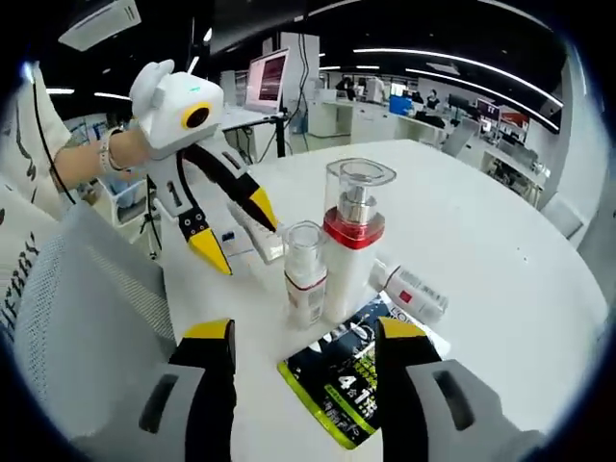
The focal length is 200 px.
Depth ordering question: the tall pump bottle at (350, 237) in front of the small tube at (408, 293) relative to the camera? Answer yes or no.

Yes.

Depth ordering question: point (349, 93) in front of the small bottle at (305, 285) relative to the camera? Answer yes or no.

No.

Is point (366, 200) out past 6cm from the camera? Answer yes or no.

Yes.

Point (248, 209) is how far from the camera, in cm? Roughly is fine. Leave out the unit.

21

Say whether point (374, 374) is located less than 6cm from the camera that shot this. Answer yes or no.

No.

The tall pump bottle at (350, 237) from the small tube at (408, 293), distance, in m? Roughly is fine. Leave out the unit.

0.14

